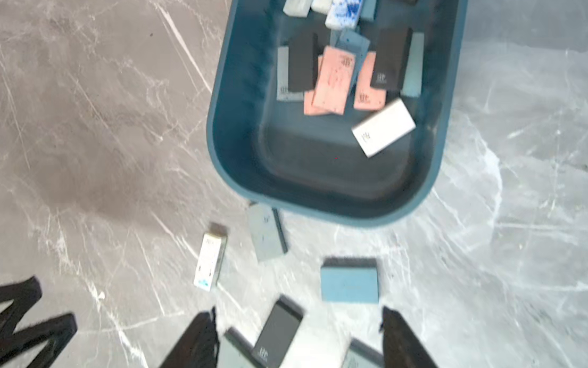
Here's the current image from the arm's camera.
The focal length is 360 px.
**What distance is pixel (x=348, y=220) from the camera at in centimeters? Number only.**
23.4

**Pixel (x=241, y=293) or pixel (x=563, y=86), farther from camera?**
pixel (x=241, y=293)

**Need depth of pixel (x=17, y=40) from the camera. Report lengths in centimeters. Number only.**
40.6

